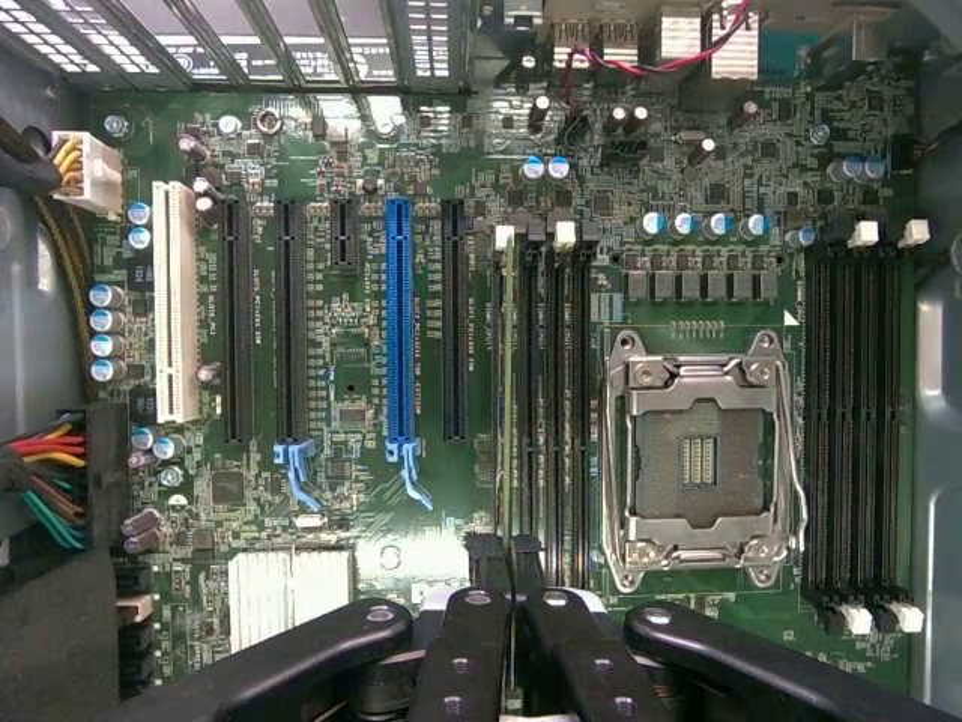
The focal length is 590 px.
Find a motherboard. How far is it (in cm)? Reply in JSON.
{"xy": [423, 327], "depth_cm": 22.8}
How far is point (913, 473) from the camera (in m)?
0.240
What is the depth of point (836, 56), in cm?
21.9
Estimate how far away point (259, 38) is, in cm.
18.7
